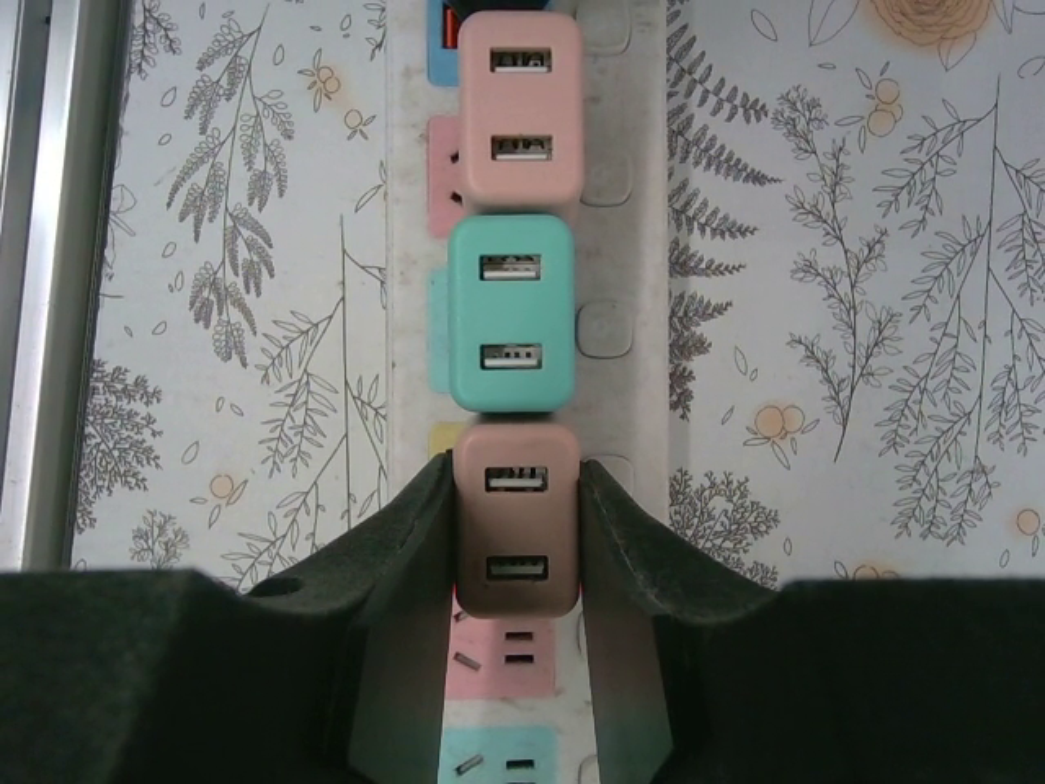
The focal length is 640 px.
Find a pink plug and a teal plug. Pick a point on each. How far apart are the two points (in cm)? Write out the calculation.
Pink plug: pixel (520, 106), depth ≈ 12.9 cm
Teal plug: pixel (510, 314), depth ≈ 12.8 cm
Offset across the image ≈ 4.2 cm
Depth offset = 12.9 − 12.8 = 0.1 cm
Straight-line distance = √(offset across the image² + depth offset²) = √(4.2² + 0.1²) = 4.2 cm
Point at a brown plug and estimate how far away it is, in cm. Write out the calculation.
Pixel: (516, 523)
Edges: (515, 420), (520, 615)
Apparent size = √((520 − 515)² + (615 − 420)²) = 195 px
Physical size ≈ 3.9 cm
Depth = focal length × physical size ÷ apparent size = 640 × 3.9 ÷ 195 = 12.8 cm
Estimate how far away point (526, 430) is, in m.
0.129
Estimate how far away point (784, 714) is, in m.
0.036
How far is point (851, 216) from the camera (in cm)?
20.9
